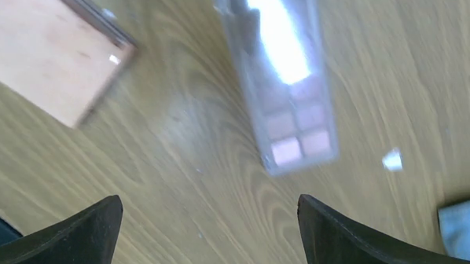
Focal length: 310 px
the long eyeshadow palette at pixel (266,8) left-right offset = Right: 3.2 centimetres
fingertip plane to the long eyeshadow palette at pixel (266,8) = 9.1 centimetres
